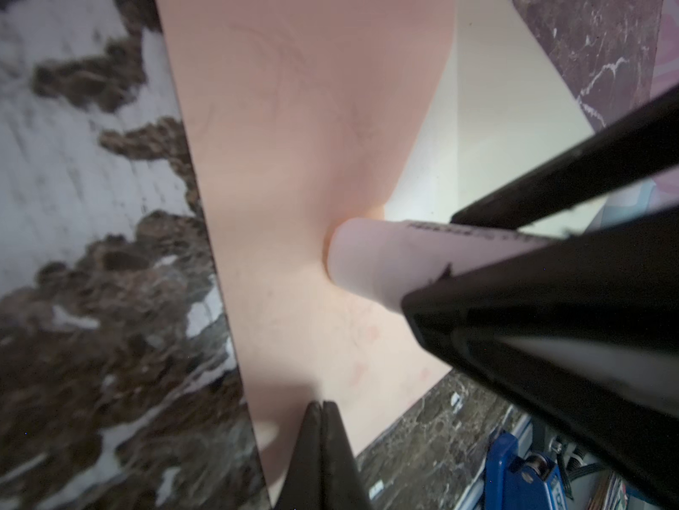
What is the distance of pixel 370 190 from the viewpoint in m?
0.100

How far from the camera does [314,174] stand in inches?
3.31

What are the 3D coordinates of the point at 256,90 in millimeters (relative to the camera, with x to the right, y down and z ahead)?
(-21, -38, 70)

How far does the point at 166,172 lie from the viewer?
0.199 feet

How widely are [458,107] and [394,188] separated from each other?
5.1 cm

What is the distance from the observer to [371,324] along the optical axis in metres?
0.110

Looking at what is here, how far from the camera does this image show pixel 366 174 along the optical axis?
0.098 metres

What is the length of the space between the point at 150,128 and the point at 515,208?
82 millimetres

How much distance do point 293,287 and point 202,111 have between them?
48 millimetres

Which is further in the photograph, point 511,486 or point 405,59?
point 511,486

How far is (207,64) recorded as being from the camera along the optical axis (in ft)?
0.205

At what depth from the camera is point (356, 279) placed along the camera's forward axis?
0.083 meters

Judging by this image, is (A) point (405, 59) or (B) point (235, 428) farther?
(A) point (405, 59)

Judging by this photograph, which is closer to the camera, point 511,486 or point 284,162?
point 284,162

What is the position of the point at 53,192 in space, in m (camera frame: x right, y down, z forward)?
(-0.054, -0.011, 0.049)

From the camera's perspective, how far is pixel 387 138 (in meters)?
0.102

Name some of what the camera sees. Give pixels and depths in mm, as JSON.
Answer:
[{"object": "pale pink tube", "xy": [367, 260], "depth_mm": 79}]

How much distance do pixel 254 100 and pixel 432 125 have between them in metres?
0.075
